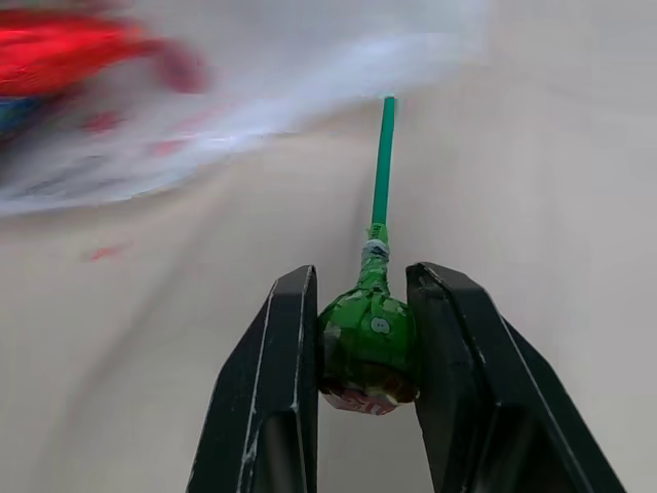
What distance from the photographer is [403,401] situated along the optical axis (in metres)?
0.077

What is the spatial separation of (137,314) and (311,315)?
103mm

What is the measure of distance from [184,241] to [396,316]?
119 millimetres

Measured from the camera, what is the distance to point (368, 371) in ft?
0.247

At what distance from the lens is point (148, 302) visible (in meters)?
0.156

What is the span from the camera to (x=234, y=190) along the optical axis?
0.608 feet

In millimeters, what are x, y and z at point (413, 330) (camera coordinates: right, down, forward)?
(18, 16, 79)

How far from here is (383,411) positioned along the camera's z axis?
0.080 m

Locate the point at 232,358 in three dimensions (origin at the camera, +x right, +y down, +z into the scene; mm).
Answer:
(-14, 18, 64)

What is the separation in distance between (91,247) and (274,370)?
14.7 centimetres

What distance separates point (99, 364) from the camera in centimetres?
14.3

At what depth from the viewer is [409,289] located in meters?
0.091

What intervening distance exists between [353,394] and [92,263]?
0.460 feet

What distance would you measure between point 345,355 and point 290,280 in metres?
0.019

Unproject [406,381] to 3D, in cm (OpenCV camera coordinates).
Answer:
(1.5, 2.5, 7.5)

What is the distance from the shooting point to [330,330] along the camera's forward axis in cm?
7.9

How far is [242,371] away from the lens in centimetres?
6.3
